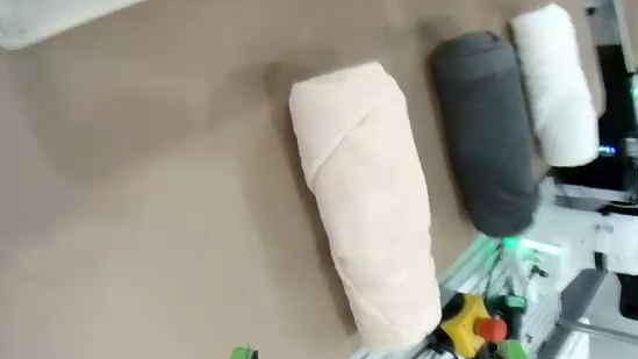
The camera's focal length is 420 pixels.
- Which is the more faraway one, the white towel at <350, 114> or the grey towel at <473, 67>?
- The grey towel
- distance the grey towel at <473, 67> and the white towel at <350, 114>
- About 161 millimeters
- width of the white towel at <350, 114>?
- About 76 millimeters
